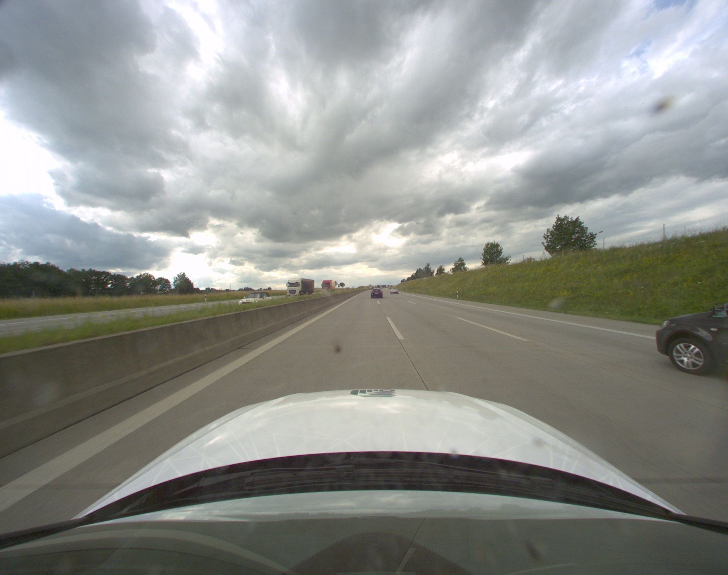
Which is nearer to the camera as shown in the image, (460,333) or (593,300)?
(460,333)

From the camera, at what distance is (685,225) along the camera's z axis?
2061cm

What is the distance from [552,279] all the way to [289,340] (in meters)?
28.3

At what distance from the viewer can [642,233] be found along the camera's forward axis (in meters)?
23.8

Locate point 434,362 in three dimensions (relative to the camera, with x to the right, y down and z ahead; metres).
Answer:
(1.34, 1.55, 5.60)

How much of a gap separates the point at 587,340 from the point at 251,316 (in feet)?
31.9

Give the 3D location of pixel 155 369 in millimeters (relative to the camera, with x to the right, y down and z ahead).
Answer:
(-3452, 1337, 4400)

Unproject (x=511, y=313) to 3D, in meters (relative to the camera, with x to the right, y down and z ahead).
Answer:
(8.04, 1.54, 15.33)

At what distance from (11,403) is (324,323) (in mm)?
9474

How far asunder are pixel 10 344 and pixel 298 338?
18.5 feet

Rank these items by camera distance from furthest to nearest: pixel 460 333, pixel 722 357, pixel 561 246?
pixel 561 246 > pixel 460 333 > pixel 722 357

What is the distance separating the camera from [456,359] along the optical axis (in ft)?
18.5

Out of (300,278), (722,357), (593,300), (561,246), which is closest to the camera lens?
(722,357)

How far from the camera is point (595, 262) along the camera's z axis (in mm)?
25836

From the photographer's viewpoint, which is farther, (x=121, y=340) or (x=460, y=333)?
(x=460, y=333)

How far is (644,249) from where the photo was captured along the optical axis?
2257 centimetres

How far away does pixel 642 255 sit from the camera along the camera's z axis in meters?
21.8

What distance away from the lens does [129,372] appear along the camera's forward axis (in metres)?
3.99

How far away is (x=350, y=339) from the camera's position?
8.03 metres

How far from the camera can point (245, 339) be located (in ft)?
24.5

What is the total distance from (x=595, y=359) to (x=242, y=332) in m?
8.37

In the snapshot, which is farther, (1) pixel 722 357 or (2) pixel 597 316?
(2) pixel 597 316

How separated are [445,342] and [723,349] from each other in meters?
4.76
